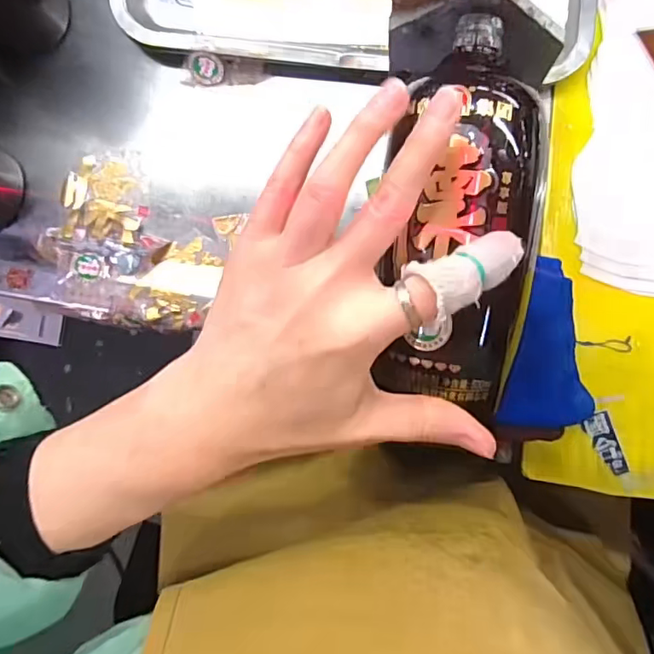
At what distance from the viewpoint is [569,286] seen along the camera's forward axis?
1.053 feet

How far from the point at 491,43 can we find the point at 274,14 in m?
0.200

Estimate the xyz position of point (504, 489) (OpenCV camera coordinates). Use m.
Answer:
(0.115, 0.099, 0.348)

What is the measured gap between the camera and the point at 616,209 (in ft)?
1.133

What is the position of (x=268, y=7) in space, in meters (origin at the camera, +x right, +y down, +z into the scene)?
(-0.044, -0.244, 0.373)

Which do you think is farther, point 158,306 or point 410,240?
point 158,306

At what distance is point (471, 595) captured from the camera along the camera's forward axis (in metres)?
0.230

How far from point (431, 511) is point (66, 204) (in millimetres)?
326

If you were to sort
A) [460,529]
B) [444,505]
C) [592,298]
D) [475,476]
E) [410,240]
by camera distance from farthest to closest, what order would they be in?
[475,476] → [592,298] → [444,505] → [460,529] → [410,240]

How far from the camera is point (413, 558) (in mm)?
246

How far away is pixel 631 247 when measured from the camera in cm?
34.4

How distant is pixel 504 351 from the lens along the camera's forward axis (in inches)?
10.86

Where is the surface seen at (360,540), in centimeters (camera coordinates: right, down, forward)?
(1.8, 9.8, 27.0)

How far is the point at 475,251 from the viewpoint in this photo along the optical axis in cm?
21.7

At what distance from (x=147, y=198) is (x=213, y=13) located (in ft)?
0.488

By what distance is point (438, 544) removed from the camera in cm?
26.5

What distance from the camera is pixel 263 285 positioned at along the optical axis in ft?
0.744

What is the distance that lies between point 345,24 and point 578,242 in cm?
23.2

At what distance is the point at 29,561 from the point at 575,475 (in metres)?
0.298

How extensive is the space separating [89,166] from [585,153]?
36.4 centimetres

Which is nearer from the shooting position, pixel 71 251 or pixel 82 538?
pixel 82 538

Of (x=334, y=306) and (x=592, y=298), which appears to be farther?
(x=592, y=298)

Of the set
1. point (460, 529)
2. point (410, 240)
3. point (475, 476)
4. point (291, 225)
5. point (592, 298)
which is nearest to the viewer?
point (291, 225)
